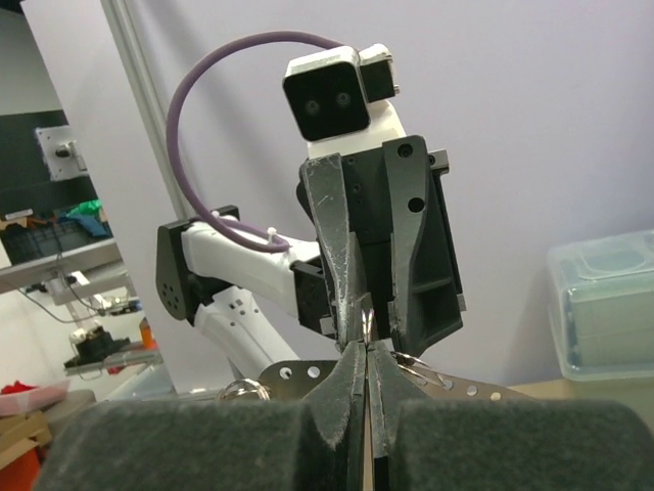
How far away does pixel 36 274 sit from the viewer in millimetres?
1153

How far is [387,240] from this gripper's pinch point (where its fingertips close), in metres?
0.094

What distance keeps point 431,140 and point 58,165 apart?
3.068ft

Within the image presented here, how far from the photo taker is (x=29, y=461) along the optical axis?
212.2 cm

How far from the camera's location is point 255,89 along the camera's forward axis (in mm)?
747

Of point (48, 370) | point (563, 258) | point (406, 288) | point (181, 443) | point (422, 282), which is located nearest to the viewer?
point (181, 443)

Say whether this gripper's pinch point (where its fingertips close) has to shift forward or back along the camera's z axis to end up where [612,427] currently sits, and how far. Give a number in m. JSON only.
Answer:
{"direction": "back", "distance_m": 0.116}

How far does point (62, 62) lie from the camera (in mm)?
1034

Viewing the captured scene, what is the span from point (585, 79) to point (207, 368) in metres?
0.974

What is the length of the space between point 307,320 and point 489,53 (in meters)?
0.482

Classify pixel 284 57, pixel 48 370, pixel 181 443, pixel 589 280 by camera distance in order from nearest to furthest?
1. pixel 181 443
2. pixel 589 280
3. pixel 284 57
4. pixel 48 370

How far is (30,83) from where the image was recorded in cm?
314.2

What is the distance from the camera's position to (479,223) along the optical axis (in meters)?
0.679

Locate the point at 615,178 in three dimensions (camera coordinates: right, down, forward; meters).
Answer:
(0.421, -0.098, 0.605)

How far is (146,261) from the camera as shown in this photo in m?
1.090

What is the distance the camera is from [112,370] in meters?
1.614

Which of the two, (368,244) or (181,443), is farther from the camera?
(368,244)

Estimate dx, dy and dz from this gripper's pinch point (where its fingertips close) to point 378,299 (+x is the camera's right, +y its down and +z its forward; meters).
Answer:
(0.013, 0.000, 0.081)

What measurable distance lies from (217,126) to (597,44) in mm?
602

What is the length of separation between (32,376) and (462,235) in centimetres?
281.2

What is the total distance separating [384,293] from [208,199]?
0.658 m

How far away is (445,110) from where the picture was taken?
655 millimetres

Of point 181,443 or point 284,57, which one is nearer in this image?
point 181,443

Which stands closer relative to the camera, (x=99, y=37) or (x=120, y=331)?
(x=99, y=37)

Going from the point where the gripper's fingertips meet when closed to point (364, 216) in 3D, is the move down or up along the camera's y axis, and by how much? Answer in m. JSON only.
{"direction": "up", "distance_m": 0.044}

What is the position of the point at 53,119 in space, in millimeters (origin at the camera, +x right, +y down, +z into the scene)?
(-656, -305, 1141)

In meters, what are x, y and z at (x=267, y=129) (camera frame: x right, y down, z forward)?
(-0.098, -0.194, 0.759)
